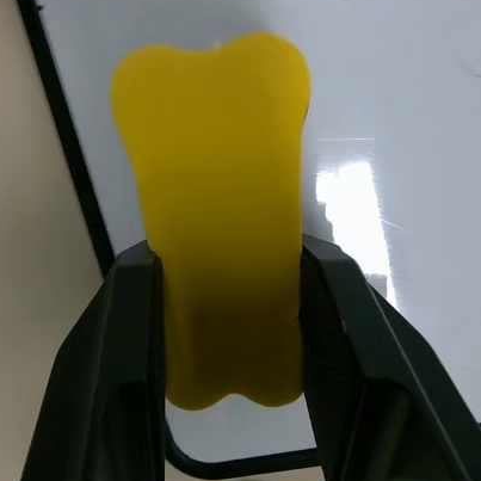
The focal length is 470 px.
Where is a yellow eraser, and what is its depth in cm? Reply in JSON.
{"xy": [211, 118], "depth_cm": 7.7}
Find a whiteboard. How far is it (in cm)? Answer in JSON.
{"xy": [426, 26], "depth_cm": 9.6}
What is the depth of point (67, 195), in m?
0.108
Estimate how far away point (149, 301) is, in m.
0.070
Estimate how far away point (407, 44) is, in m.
0.097
